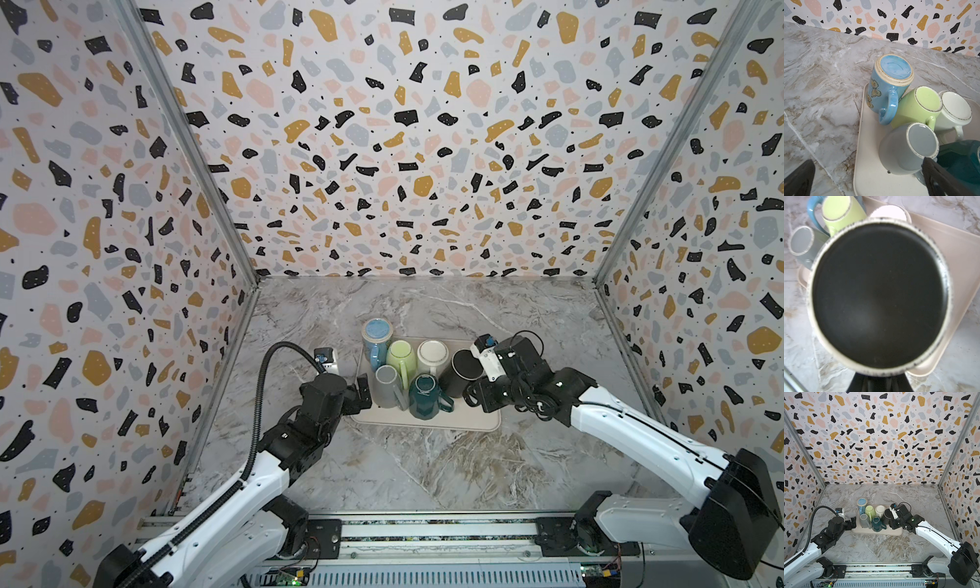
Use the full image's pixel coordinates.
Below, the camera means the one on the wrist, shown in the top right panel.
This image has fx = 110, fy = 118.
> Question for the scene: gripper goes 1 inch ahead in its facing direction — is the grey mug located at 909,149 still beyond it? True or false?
true
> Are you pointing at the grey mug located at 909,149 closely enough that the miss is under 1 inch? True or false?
false
